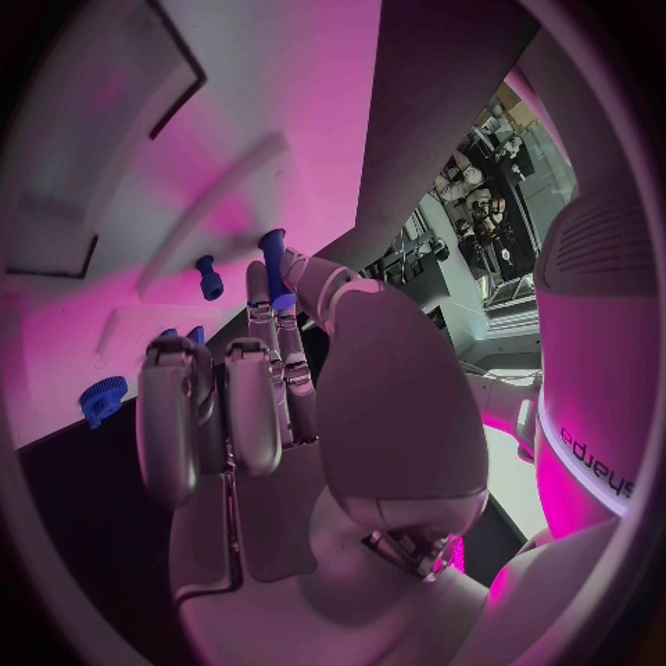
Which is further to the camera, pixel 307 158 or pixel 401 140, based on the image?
pixel 401 140

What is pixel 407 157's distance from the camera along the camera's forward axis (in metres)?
0.14

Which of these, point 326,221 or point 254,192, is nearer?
point 254,192

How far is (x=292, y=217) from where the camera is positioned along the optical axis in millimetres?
123

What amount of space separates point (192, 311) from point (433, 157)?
278 mm

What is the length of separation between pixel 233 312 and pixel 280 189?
15.9 centimetres

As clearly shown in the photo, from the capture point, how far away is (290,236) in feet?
0.48

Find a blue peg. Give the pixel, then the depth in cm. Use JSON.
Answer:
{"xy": [274, 255], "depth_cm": 11.9}

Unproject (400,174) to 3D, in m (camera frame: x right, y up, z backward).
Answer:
(0.078, 0.137, -0.165)

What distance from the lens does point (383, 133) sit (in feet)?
0.33

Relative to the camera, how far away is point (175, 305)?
0.11 m

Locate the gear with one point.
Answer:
[99,403]

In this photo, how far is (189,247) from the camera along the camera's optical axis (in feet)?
0.26

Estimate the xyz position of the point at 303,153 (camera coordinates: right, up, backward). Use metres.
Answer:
(-0.013, 0.075, -0.081)

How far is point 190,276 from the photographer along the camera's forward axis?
0.325 ft

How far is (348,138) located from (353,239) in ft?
0.65

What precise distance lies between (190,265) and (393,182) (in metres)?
0.20

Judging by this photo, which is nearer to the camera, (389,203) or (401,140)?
(401,140)

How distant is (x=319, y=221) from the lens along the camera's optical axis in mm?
158
